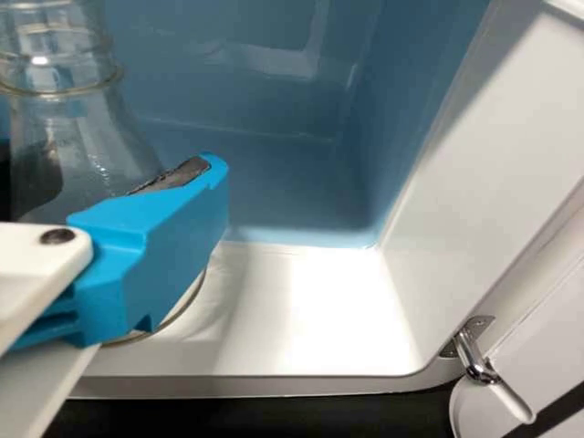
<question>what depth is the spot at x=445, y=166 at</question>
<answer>About 19 centimetres from the camera.</answer>
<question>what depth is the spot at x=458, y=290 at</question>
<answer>About 17 centimetres from the camera.</answer>
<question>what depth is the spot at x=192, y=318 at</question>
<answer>About 20 centimetres from the camera.</answer>
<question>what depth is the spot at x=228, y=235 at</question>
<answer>About 24 centimetres from the camera.</answer>
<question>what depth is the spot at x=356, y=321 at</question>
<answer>About 21 centimetres from the camera.</answer>
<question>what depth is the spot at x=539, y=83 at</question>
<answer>About 14 centimetres from the camera.</answer>
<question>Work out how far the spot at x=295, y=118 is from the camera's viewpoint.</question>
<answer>32 centimetres from the camera.</answer>
